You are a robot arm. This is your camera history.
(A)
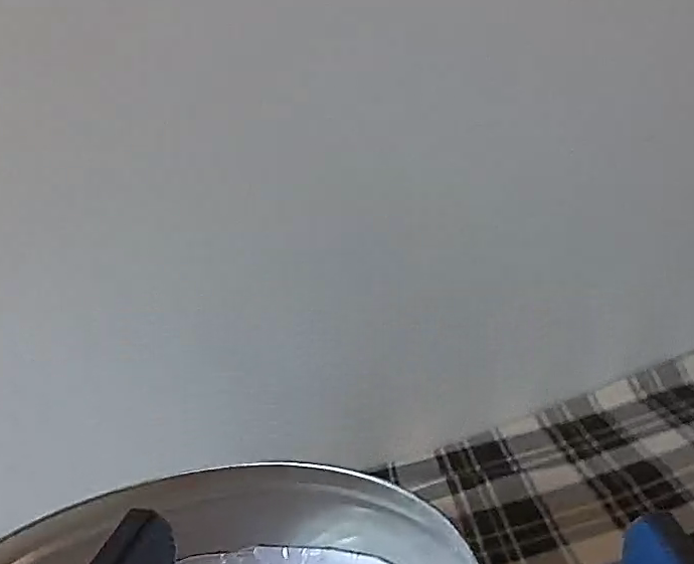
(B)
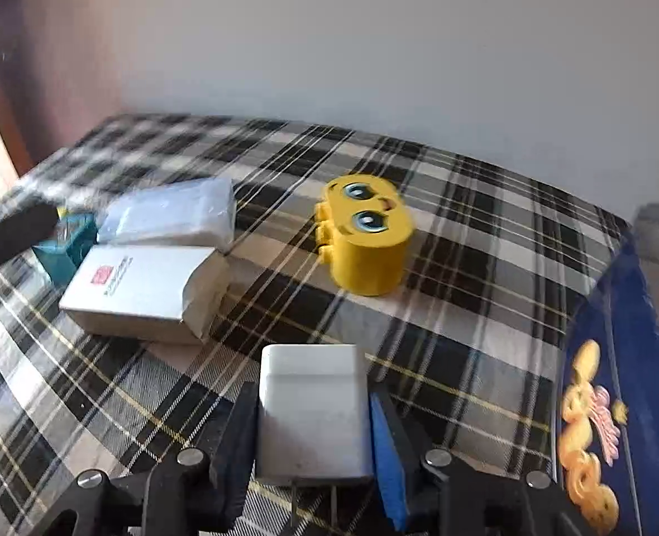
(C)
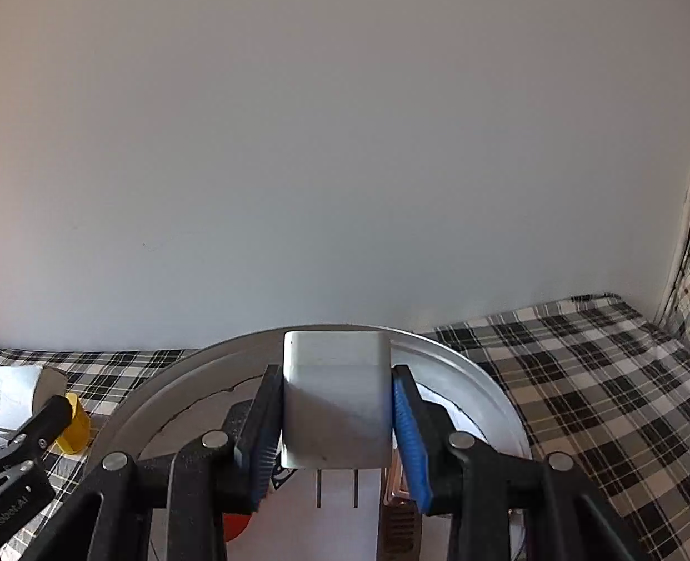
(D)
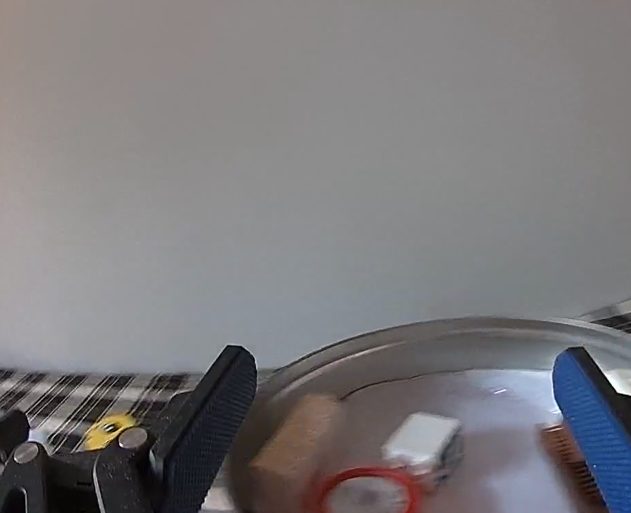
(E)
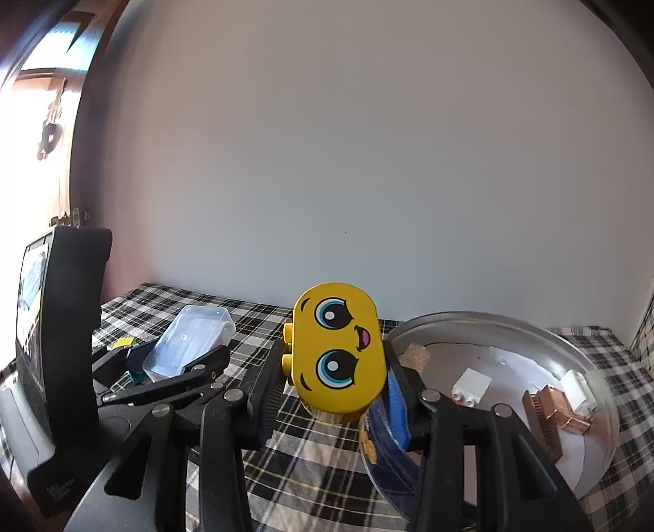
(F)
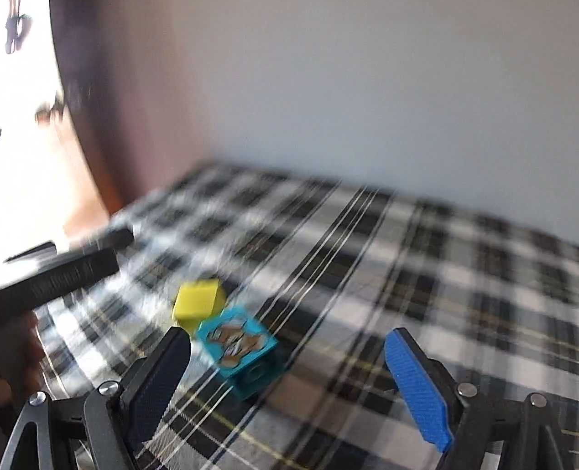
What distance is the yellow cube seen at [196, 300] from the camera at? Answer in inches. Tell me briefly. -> About 6.5 in.
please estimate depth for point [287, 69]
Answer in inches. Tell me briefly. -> 11.6 in or so.
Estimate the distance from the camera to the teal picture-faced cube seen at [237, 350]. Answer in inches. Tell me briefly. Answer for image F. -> Approximately 4.9 in.
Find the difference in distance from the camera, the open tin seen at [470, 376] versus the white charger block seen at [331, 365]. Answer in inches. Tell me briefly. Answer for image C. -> About 4.5 in.
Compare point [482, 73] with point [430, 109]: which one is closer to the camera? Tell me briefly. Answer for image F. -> point [482, 73]
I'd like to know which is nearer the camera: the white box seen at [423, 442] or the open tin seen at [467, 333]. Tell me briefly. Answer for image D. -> The white box, by the look of it.
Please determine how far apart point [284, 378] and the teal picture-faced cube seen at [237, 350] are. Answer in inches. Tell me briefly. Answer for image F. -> Roughly 1.4 in.
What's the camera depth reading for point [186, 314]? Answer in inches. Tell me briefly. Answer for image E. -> Roughly 7.5 in.
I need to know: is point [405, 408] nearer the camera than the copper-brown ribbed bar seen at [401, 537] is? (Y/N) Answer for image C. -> Y
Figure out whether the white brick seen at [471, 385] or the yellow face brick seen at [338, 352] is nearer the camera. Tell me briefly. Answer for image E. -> Closer: the yellow face brick
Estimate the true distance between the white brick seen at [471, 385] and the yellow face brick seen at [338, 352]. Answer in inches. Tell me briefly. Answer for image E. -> Just about 7.2 in.
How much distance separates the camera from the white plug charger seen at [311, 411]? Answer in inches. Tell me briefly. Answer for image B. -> Looks like 4.0 in.
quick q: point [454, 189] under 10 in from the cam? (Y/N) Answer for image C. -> N
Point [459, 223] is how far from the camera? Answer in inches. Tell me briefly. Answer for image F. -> It's about 9.4 in away.
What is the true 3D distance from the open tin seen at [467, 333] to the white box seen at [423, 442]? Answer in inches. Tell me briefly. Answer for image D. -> Just about 4.7 in.
